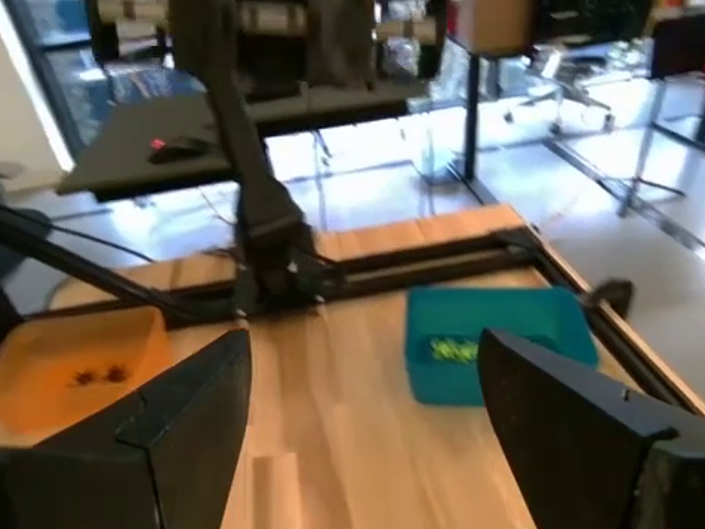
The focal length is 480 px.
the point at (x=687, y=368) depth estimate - 63.2 in.
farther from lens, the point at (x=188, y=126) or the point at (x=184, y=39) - The point at (x=188, y=126).
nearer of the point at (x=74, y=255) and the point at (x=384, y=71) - The point at (x=384, y=71).
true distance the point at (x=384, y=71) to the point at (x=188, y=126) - 38.8 in.
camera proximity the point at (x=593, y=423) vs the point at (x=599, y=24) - The point at (x=593, y=423).
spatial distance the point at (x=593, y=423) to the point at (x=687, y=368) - 74.3 in.
